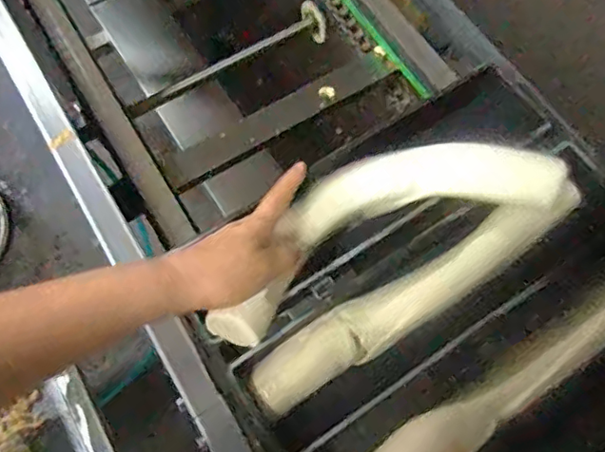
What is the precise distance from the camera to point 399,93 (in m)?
0.683

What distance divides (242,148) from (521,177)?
306 mm

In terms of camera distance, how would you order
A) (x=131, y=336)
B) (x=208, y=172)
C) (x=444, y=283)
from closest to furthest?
1. (x=444, y=283)
2. (x=208, y=172)
3. (x=131, y=336)

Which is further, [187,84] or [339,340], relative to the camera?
[187,84]

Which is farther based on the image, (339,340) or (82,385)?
(82,385)

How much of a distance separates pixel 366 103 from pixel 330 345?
33.5 centimetres

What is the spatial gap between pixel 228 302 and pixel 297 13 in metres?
0.494

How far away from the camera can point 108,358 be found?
2.238ft

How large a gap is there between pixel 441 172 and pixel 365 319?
0.145m

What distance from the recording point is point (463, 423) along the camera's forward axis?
0.435m

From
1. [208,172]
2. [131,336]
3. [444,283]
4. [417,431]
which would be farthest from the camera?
[131,336]

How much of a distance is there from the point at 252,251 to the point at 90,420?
393 millimetres

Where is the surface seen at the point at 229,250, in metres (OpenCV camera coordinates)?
(-0.054, 0.018, 0.412)

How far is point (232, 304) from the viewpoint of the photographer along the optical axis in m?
0.419

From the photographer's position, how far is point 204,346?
45.2cm

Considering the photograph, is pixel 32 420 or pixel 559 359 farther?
pixel 32 420

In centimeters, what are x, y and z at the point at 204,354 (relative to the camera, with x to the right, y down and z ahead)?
(-8.0, 10.6, 45.5)

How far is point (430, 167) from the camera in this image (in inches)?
19.18

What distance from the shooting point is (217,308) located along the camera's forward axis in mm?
415

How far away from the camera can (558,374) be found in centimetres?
46.3

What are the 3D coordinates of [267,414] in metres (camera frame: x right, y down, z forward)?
(-0.028, 0.153, 0.451)

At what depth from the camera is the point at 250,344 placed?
1.428ft

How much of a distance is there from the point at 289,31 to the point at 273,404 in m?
0.527
